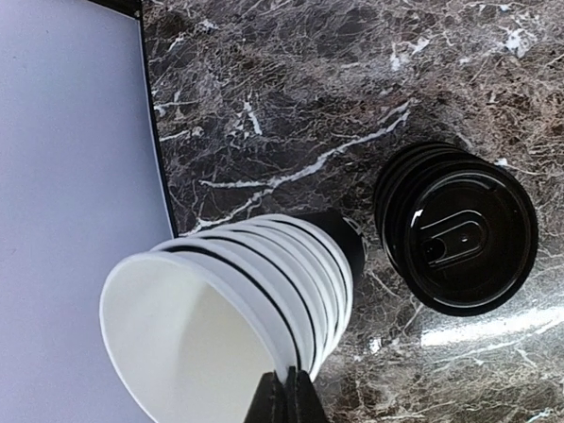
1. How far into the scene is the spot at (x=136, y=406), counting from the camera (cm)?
31.0 cm.
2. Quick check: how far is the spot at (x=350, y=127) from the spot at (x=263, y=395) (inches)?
9.7 in.
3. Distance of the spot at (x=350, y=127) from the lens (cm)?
28.0 cm.
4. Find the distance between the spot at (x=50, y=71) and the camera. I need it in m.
0.288 m.
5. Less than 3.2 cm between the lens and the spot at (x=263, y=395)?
No.
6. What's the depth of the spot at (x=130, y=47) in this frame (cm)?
41.3 cm.
